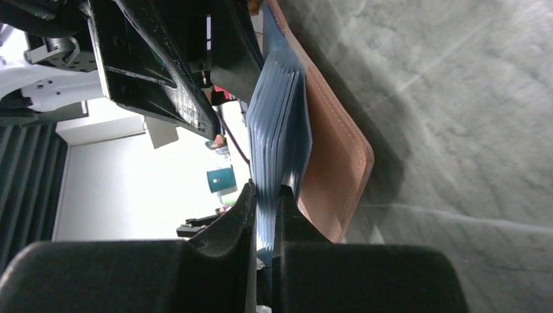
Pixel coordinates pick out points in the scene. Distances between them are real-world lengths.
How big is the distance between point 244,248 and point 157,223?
10.609ft

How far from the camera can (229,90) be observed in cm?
21.5

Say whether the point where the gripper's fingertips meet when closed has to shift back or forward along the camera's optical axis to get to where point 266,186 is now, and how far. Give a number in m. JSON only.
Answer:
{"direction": "back", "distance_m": 0.020}

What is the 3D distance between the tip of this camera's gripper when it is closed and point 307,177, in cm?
2.1

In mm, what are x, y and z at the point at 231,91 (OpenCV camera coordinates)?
(-38, -48, 214)

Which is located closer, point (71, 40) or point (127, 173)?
point (71, 40)

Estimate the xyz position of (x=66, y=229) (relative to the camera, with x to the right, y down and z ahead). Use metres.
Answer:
(-2.277, 0.784, 2.967)

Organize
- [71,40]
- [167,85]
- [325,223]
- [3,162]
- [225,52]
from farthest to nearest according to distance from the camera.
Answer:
[3,162] > [71,40] > [225,52] > [167,85] > [325,223]

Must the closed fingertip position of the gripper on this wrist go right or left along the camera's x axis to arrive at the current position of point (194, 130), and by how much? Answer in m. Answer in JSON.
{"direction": "left", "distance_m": 0.045}

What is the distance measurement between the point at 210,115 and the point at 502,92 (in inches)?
5.04

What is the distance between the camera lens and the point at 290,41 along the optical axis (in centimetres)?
15.6

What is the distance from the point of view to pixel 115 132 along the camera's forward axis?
3.492 meters

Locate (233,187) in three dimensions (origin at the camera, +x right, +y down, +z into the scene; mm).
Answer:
(-499, 336, 2952)

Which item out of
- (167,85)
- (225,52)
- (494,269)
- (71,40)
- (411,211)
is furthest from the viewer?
(71,40)

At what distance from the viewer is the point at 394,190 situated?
10.6 cm

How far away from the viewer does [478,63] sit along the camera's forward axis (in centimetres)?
6.0

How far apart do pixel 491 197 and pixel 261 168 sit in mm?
85

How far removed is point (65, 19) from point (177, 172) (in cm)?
317.3

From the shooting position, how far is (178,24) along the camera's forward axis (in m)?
0.196

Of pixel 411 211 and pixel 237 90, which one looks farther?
pixel 237 90

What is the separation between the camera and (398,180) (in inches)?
4.03

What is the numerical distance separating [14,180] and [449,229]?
391.4 centimetres

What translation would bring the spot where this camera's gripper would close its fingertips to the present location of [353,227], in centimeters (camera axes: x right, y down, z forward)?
(4.6, 2.2, 1.1)

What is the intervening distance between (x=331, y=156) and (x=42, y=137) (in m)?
4.176

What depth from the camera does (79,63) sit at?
276 mm

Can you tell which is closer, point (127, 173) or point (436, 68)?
point (436, 68)

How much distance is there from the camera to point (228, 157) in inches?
128.36
